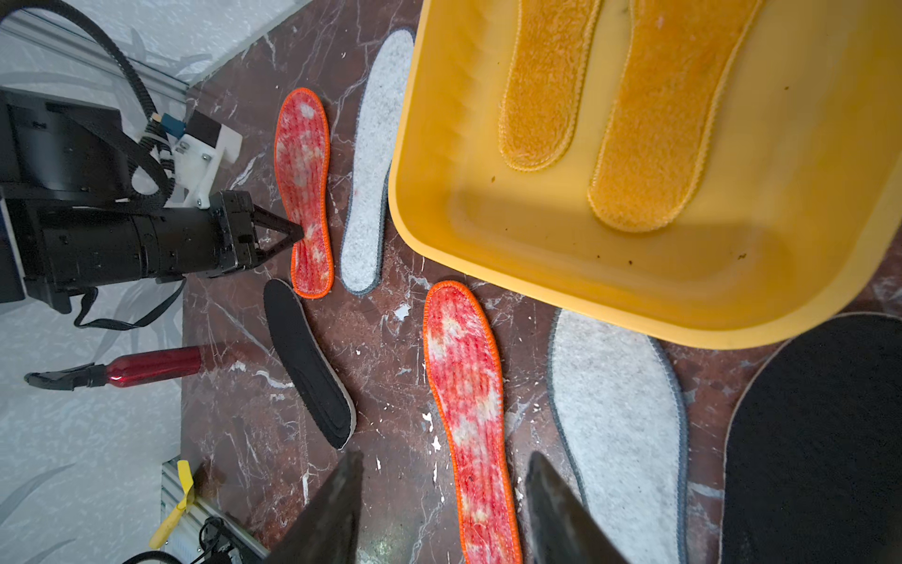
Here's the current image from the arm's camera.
Aligning the fingers with the yellow insole at 687,34, as seen in the wrist camera, takes a vertical move of 5.1 inches up.
Compared with the jaws, the yellow insole at 687,34 is off to the right.
The range from the camera to the yellow insole at 687,34 is 7.6 inches.
